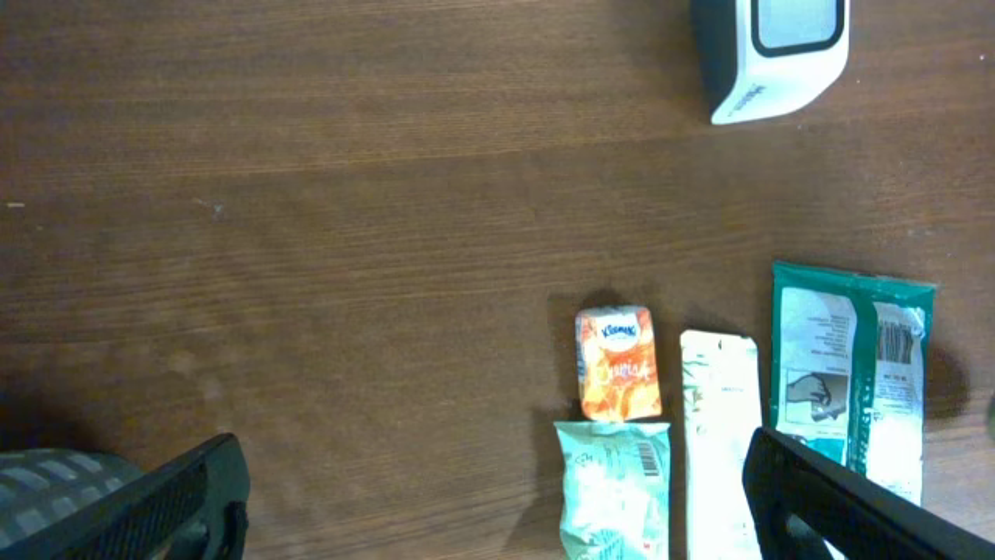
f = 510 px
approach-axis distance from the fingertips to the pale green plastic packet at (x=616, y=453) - 19 centimeters
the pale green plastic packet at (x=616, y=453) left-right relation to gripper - right
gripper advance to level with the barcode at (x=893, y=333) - 27 centimeters
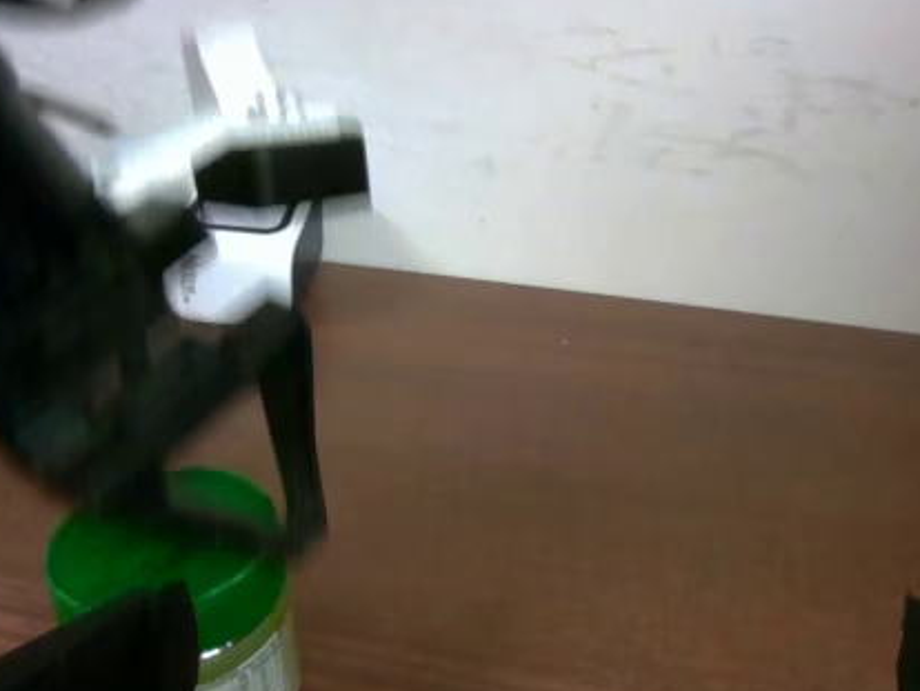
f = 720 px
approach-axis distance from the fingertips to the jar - 9 centimeters
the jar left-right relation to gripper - left
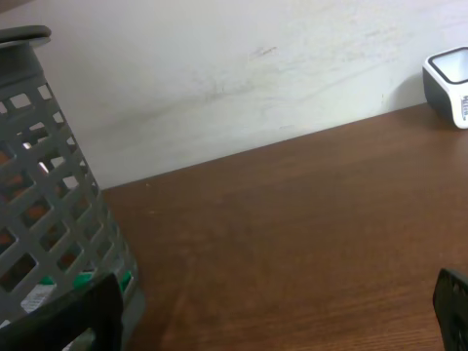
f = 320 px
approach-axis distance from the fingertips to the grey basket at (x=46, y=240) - 12 centimeters
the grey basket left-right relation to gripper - left
